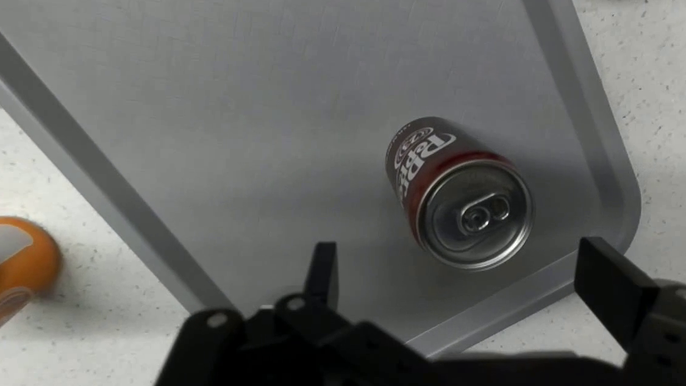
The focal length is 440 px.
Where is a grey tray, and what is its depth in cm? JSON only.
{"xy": [240, 95], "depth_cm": 27.1}
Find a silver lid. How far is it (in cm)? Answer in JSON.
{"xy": [476, 211], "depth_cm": 19.7}
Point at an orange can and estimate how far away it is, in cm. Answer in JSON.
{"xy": [18, 247], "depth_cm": 26.5}
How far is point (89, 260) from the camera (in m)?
0.302
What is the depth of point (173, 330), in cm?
32.7
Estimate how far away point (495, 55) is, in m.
0.276
